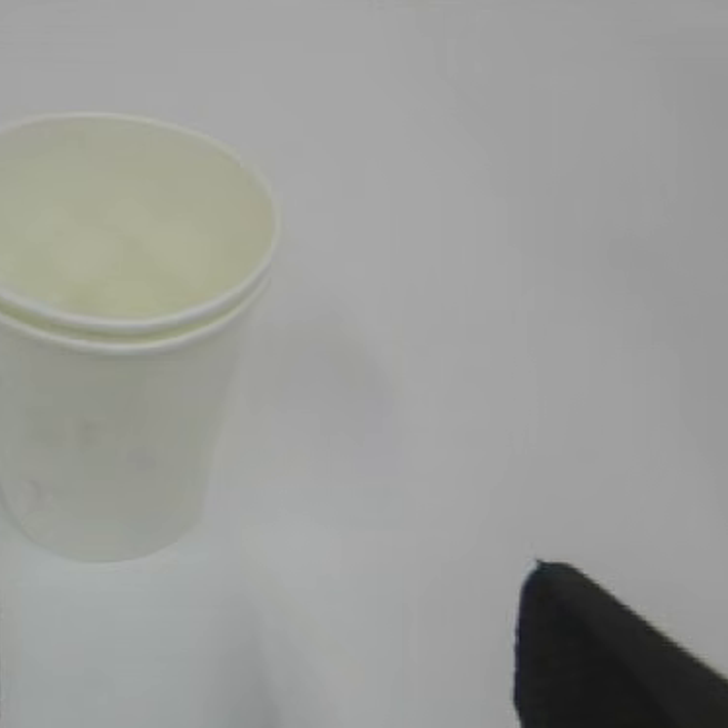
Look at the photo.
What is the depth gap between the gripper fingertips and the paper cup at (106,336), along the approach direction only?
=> 6.6 centimeters
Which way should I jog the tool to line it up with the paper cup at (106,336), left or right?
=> left
